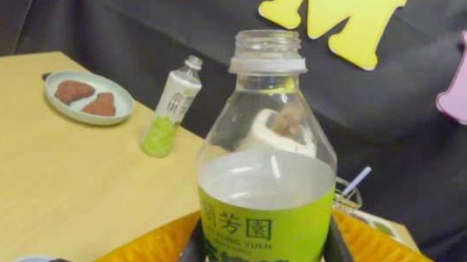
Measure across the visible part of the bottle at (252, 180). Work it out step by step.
Actual size ~ 5.5 cm
Opposite edges: (198, 180), (334, 180)
Size in the image = 334 - 198 = 136 px
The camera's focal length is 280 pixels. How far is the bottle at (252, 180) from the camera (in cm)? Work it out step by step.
Depth = focal length * actual size / size in the image = 280 * 5.5 / 136 = 11.3 cm
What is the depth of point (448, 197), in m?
0.729
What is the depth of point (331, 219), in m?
0.129
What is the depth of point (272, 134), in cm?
10.6
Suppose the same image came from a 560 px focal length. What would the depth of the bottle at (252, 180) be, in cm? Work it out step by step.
Depth = focal length * actual size / size in the image = 560 * 5.5 / 136 = 22.6 cm
